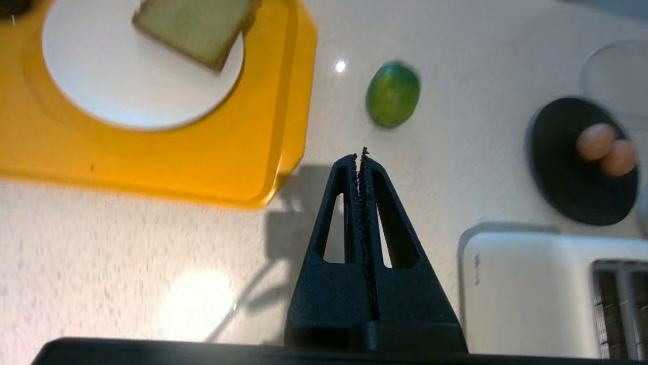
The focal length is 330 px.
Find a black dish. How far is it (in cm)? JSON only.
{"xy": [567, 173], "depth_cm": 45.5}
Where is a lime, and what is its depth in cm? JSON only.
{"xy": [393, 95], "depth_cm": 37.2}
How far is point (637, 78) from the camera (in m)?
0.504
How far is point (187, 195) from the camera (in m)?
0.347
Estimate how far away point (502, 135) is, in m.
0.456
